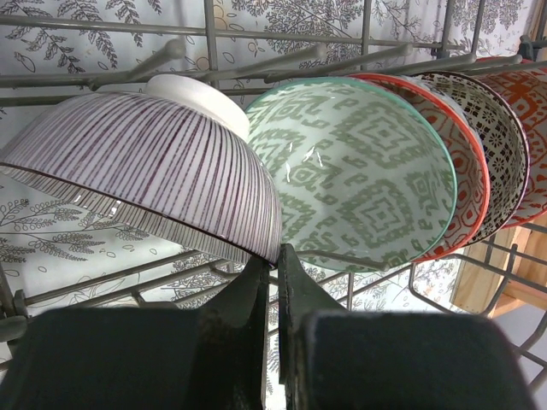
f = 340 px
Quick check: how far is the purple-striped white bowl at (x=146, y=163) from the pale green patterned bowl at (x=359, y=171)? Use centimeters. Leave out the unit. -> 14.5
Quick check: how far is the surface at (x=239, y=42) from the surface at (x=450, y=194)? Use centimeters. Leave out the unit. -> 15.3
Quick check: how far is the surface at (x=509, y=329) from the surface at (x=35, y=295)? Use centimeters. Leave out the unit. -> 75.5
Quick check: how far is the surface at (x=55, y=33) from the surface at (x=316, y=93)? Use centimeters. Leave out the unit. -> 12.9
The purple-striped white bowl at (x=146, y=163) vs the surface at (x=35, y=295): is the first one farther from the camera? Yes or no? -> No.
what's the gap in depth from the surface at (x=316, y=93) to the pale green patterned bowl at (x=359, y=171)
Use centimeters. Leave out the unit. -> 3.6
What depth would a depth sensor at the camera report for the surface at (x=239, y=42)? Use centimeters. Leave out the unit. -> 20.8
